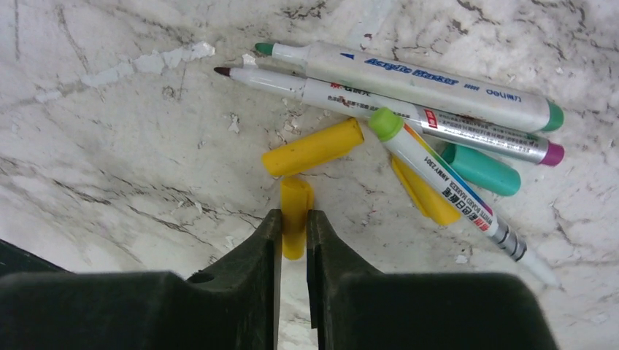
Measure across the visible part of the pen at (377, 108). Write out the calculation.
Physical size ~ 13.4 cm
Edge pixels: (217, 67), (562, 156)
Apparent size = sqrt((562 - 217)**2 + (156 - 67)**2) = 356 px
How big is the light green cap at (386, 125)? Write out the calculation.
Physical size ~ 1.0 cm
Edge pixels: (374, 113), (395, 134)
Apparent size = sqrt((395 - 374)**2 + (134 - 113)**2) = 30 px
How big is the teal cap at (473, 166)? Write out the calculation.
Physical size ~ 3.3 cm
Edge pixels: (443, 152), (519, 188)
Apparent size = sqrt((519 - 443)**2 + (188 - 152)**2) = 84 px
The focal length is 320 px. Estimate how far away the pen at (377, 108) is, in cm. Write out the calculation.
Depth = focal length * physical size / apparent size = 320 * 13.4 / 356 = 12.0 cm
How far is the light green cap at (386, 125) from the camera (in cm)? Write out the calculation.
Depth = focal length * physical size / apparent size = 320 * 1.0 / 30 = 10.7 cm
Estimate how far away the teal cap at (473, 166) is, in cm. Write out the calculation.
Depth = focal length * physical size / apparent size = 320 * 3.3 / 84 = 12.6 cm
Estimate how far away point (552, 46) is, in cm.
10.8
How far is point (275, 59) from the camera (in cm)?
12.1
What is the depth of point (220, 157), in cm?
14.5
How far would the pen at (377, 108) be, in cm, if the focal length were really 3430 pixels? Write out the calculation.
Depth = focal length * physical size / apparent size = 3430 * 13.4 / 356 = 129.1 cm
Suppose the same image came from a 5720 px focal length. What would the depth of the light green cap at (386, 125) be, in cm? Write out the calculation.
Depth = focal length * physical size / apparent size = 5720 * 1.0 / 30 = 190.7 cm
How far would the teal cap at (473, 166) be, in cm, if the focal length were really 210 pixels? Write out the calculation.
Depth = focal length * physical size / apparent size = 210 * 3.3 / 84 = 8.2 cm
